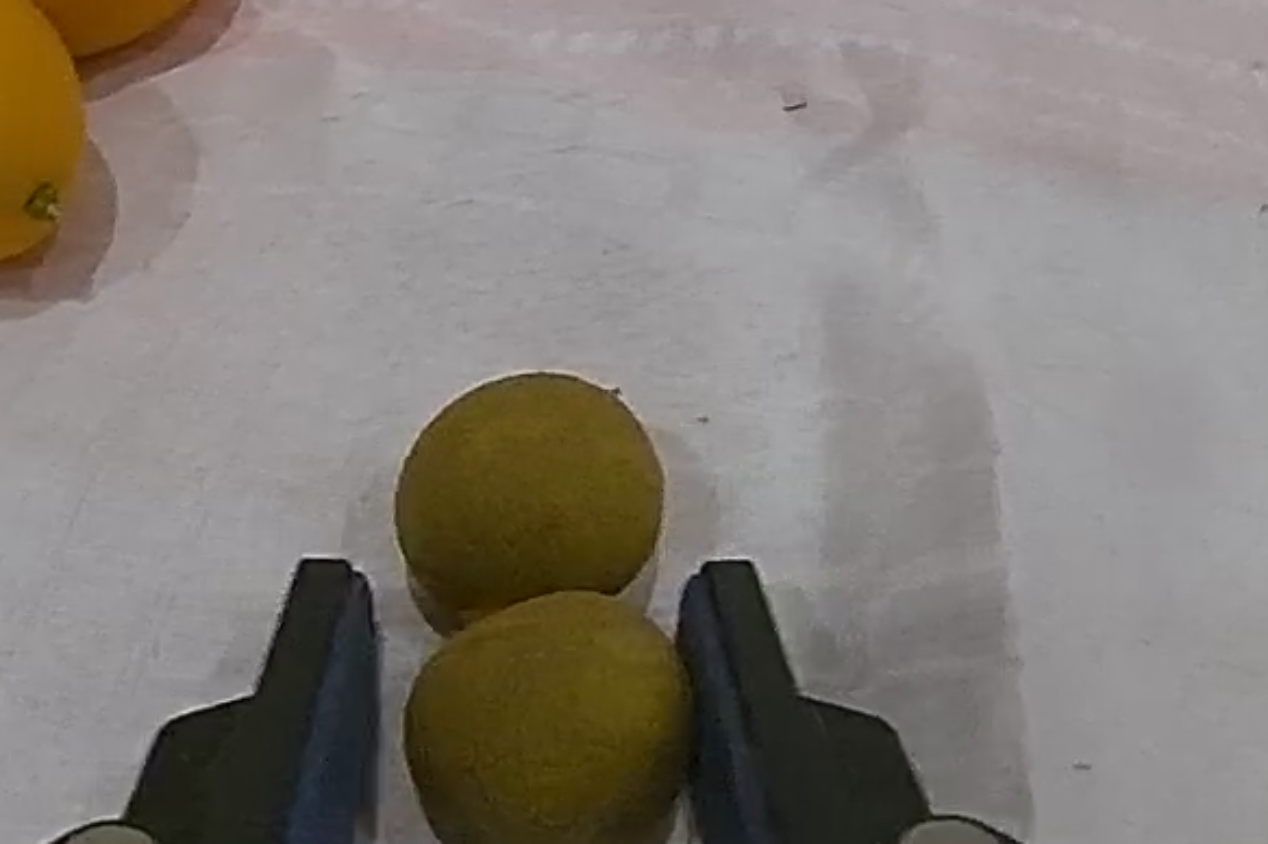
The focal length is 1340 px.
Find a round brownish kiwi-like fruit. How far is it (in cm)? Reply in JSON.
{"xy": [533, 479], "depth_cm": 11.6}
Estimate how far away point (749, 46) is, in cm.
17.7
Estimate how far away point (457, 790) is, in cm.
10.4
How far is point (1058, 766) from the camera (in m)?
0.114
